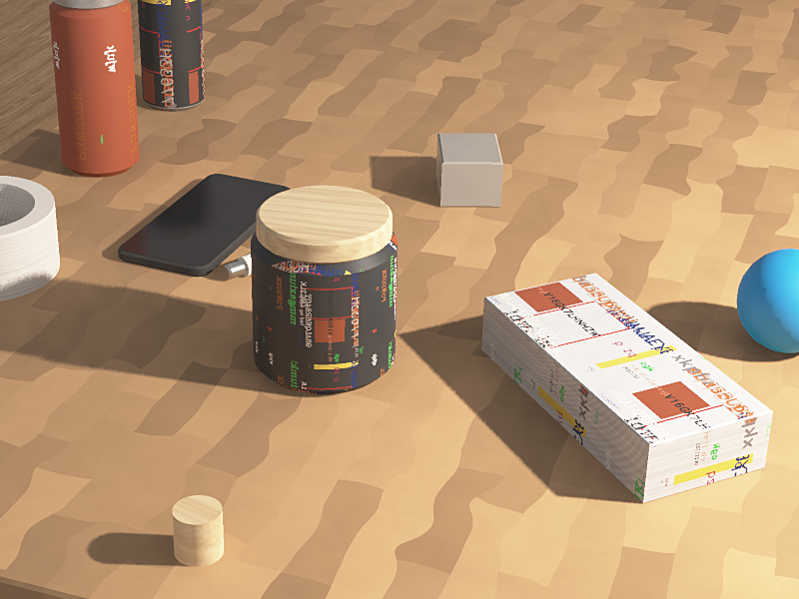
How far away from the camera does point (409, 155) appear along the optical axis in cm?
132.9

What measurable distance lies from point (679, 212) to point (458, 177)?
0.559ft

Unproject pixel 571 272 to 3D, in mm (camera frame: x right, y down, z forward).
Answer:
(121, -19, 1154)

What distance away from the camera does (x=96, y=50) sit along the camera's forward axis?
1.223 m

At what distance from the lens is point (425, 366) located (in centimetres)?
103.5

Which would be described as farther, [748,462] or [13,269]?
[13,269]

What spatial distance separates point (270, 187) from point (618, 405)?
1.373 feet

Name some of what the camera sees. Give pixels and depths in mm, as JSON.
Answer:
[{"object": "block", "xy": [468, 170], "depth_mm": 1228}, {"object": "cylinder", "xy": [198, 530], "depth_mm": 841}]

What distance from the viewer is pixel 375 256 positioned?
3.191 ft

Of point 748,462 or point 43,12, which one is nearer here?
point 748,462

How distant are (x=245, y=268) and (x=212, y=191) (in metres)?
0.131

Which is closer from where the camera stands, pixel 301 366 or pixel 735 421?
pixel 735 421

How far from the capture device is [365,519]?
89.1 cm

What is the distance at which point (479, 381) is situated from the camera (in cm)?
102.0

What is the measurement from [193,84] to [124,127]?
0.471 ft

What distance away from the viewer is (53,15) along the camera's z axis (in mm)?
1221

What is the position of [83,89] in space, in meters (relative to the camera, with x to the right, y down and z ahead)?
(-0.238, -0.158, 1.236)

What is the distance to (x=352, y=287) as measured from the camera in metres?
0.965
